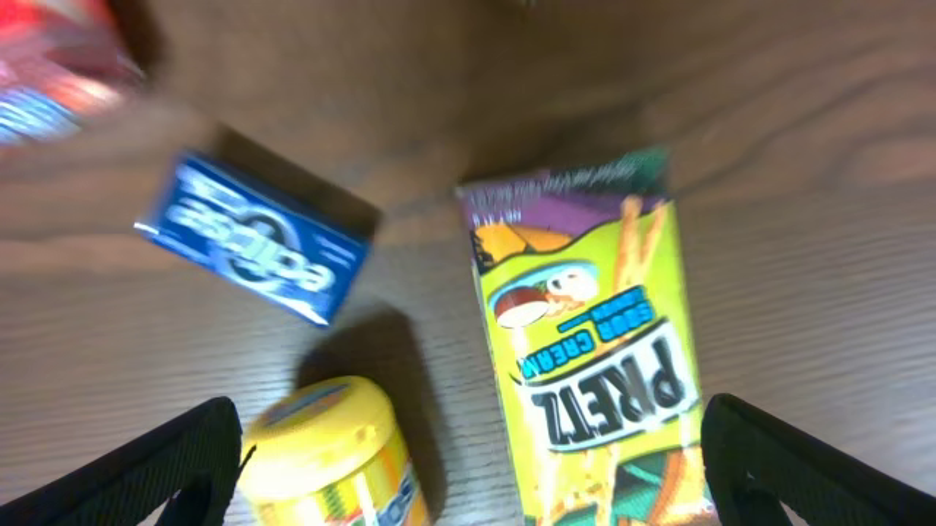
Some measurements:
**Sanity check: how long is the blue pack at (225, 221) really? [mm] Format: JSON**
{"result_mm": 76}

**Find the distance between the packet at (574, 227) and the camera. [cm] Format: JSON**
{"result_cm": 17}

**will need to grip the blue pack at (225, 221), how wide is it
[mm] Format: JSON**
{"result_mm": 37}

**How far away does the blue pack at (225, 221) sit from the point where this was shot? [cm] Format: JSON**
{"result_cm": 18}

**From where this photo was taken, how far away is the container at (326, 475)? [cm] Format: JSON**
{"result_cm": 16}

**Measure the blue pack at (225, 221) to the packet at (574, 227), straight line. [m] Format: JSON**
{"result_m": 0.13}

